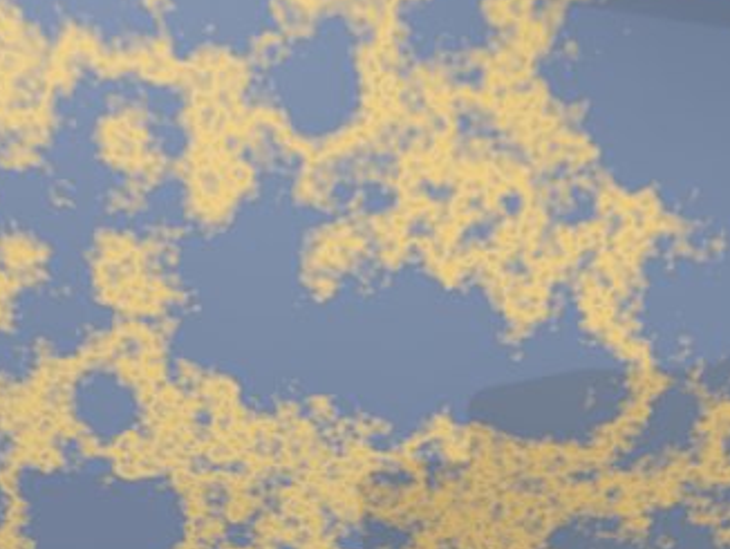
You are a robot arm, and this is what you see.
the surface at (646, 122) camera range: 135 millimeters.
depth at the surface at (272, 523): 172 millimeters.
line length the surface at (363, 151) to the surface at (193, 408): 61 millimeters.
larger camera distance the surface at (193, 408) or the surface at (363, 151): The surface at (193, 408).
